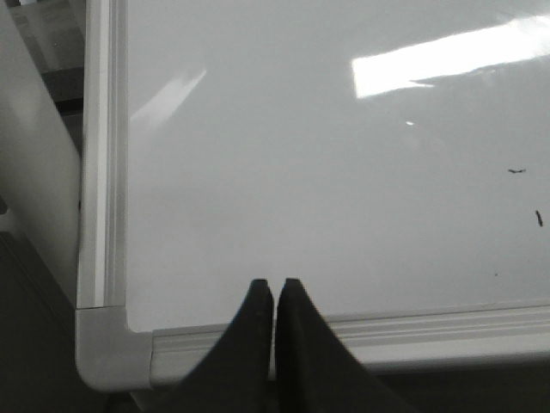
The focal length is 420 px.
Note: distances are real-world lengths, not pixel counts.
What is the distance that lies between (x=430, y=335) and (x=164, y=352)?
9.7cm

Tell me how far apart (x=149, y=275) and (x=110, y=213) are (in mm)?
30

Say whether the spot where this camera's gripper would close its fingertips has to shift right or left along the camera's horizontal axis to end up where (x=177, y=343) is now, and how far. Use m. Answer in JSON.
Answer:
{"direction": "left", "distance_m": 0.036}

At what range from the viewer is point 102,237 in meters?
0.17

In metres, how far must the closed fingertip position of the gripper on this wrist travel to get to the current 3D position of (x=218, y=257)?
0.06

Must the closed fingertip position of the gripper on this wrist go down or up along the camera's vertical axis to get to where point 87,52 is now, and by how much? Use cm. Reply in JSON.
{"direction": "up", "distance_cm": 9.5}

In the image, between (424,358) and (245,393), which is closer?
(245,393)

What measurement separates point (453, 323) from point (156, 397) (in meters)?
0.11

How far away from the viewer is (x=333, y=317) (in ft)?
0.51

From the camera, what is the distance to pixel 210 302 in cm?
16.5

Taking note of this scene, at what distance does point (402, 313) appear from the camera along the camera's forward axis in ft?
0.50

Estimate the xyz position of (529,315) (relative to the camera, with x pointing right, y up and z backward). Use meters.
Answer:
(0.087, -0.043, -0.146)

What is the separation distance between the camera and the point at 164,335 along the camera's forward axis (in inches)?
6.31

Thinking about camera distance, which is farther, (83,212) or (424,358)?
(83,212)

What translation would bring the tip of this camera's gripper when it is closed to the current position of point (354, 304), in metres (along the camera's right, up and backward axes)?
(0.030, -0.009, -0.041)

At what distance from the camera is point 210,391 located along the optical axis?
0.212ft

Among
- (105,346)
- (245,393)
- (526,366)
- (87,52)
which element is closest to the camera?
(245,393)

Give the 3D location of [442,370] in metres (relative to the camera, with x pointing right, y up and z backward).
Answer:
(0.055, -0.060, -0.142)

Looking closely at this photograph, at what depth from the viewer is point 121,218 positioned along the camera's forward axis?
17.6cm

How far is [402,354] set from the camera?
145 mm

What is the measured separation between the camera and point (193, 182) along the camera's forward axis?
0.18 m

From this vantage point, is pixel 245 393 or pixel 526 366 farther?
pixel 526 366

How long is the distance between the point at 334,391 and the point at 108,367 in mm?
118

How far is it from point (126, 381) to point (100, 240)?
0.180 ft

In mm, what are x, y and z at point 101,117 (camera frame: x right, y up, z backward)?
(-75, 31, -185)

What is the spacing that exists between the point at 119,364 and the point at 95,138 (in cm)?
9.1

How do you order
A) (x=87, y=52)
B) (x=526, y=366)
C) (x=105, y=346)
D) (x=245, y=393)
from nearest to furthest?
(x=245, y=393) → (x=526, y=366) → (x=105, y=346) → (x=87, y=52)
